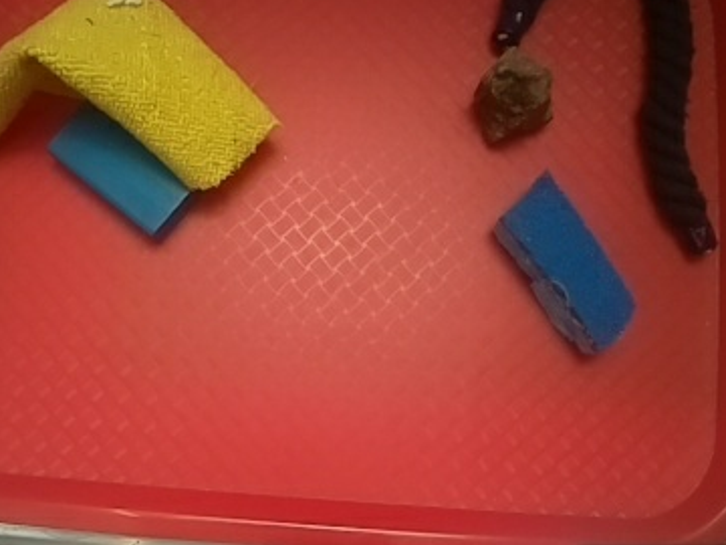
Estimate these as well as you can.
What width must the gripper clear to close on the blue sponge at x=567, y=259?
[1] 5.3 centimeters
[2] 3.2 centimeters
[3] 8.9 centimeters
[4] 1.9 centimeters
[2]
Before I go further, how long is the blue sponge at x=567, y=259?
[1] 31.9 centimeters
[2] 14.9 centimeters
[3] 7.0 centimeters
[3]
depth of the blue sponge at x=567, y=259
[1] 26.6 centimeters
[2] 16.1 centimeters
[1]
